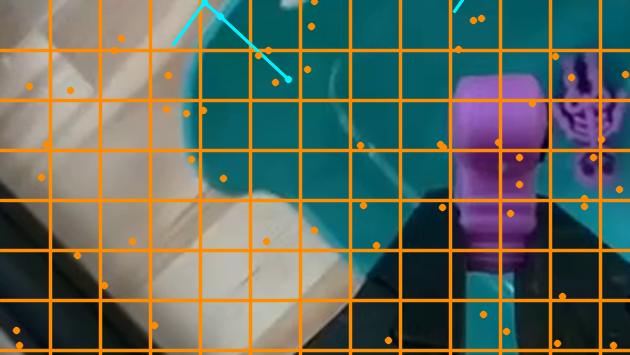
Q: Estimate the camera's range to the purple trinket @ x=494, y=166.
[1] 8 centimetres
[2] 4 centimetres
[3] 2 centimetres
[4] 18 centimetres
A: 1
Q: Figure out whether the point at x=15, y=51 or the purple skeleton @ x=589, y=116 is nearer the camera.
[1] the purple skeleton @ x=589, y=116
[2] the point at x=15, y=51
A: 1
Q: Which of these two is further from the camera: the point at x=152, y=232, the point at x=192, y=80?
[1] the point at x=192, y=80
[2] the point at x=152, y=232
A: 2
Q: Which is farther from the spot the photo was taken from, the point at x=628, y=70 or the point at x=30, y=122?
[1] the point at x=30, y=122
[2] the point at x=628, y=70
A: 1
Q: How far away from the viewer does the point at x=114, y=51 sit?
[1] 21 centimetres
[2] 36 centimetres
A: 1
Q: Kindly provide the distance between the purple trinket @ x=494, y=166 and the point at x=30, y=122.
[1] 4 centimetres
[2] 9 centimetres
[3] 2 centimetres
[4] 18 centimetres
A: 4
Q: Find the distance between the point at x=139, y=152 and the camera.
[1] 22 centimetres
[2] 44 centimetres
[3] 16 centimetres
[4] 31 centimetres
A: 1
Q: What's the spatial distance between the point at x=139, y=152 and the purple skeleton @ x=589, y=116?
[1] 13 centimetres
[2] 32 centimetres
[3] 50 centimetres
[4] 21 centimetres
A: 1
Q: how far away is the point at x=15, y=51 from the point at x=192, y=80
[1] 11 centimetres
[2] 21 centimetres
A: 1
